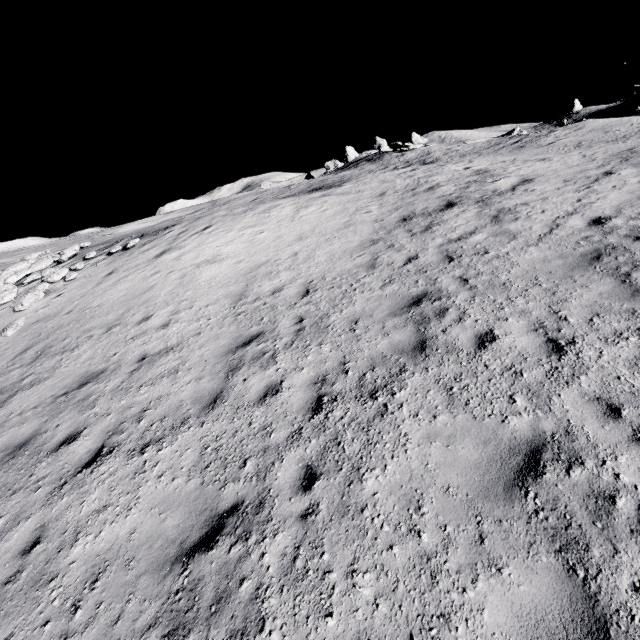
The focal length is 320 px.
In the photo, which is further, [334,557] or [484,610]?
[334,557]

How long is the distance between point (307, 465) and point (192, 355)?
442cm

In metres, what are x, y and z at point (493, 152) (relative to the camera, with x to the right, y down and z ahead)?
(14.49, -13.99, 26.72)

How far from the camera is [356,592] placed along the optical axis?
10.8 feet

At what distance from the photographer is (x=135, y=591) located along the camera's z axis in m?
3.80

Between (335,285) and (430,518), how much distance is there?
20.8 feet

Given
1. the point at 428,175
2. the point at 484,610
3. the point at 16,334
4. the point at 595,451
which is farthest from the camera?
the point at 428,175

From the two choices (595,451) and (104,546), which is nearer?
(595,451)

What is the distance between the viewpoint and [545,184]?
1299cm

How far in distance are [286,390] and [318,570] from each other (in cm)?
296

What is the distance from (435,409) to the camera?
16.0 feet

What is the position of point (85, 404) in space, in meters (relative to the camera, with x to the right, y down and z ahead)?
(-5.22, 1.88, 7.13)

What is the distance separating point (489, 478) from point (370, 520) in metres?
1.52

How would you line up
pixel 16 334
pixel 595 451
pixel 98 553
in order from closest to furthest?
pixel 595 451 < pixel 98 553 < pixel 16 334

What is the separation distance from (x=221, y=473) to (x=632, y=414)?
18.6 ft

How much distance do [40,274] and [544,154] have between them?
29.1m

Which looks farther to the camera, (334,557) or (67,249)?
(67,249)

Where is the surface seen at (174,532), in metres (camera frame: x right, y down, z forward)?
(-1.95, 2.85, 4.29)

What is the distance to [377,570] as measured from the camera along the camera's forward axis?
11.1 ft

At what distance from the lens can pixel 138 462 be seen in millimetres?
5406

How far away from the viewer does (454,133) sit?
2955 inches

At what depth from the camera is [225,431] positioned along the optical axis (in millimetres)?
5543

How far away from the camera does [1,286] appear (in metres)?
15.1
